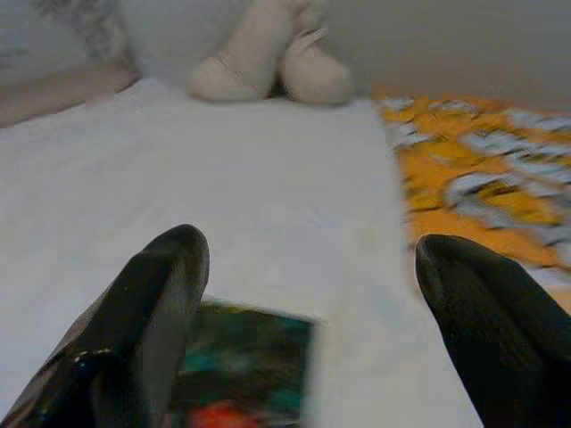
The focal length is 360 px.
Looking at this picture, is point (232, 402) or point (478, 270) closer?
point (478, 270)

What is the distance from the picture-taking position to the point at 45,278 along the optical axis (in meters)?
0.36

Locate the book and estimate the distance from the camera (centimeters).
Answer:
[241,365], 27.3 centimeters

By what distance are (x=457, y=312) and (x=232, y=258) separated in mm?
336

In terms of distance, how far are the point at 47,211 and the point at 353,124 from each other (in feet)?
2.08

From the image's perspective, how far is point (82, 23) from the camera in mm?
988

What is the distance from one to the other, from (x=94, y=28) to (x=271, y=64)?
0.52 metres

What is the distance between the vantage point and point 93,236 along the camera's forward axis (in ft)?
1.40

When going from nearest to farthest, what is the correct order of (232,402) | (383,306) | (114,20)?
(232,402)
(383,306)
(114,20)

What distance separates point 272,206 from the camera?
0.51m

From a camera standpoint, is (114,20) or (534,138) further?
(114,20)

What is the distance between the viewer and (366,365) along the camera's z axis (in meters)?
0.29

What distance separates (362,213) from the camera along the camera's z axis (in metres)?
0.50

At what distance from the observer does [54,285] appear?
1.165ft

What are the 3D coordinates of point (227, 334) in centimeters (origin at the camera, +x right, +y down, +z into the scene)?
(-4.7, 10.0, 29.5)

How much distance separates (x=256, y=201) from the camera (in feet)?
1.71

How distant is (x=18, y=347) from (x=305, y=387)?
0.23 meters

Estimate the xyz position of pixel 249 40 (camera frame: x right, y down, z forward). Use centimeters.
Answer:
(-9.5, -45.4, 96.3)
